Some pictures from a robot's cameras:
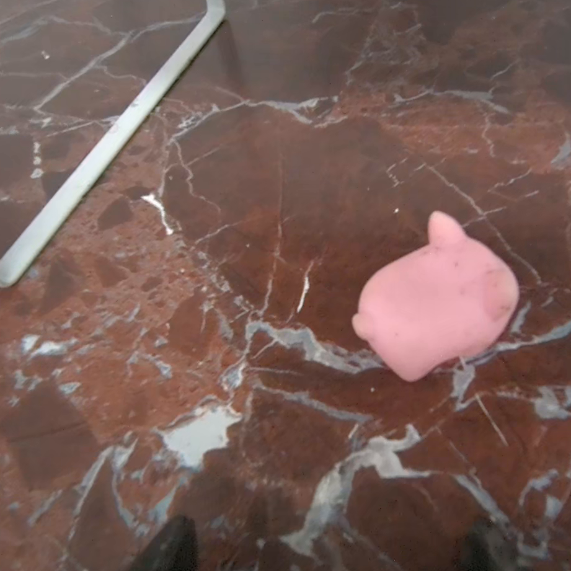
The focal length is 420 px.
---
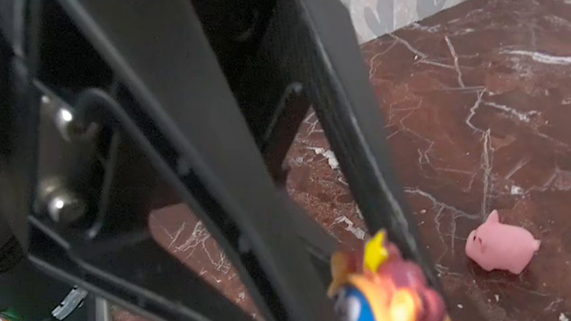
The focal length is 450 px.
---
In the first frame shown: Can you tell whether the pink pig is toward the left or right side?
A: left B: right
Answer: B
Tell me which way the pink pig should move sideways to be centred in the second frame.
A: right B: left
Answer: B
